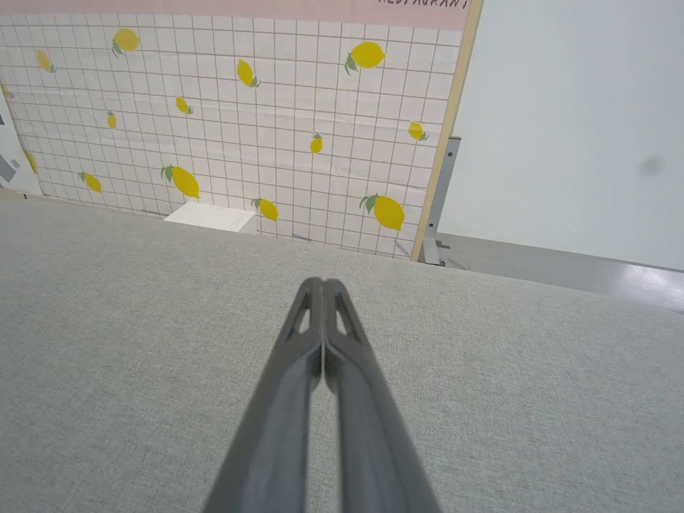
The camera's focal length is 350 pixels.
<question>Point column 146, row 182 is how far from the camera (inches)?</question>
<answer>approximately 39.9 in</answer>
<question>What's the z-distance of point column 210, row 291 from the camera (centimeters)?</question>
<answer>approximately 34.5 cm</answer>
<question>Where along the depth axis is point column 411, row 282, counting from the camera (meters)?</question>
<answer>approximately 0.401 m</answer>
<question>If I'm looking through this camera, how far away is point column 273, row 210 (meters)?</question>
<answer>approximately 0.985 m</answer>
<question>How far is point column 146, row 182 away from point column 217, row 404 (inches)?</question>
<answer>approximately 38.4 in</answer>
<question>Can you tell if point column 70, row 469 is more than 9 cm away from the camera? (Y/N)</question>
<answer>Y</answer>
